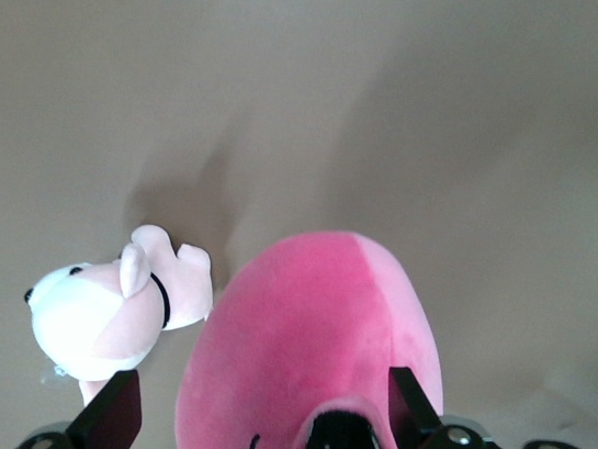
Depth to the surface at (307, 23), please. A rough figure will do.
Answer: 42 cm
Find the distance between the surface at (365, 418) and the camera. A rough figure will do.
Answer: 17 cm
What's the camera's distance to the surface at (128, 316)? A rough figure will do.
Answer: 36 cm
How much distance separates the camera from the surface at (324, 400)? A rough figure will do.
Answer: 19 cm
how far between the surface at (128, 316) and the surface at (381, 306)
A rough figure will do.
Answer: 24 cm
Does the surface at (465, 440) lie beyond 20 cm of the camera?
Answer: no
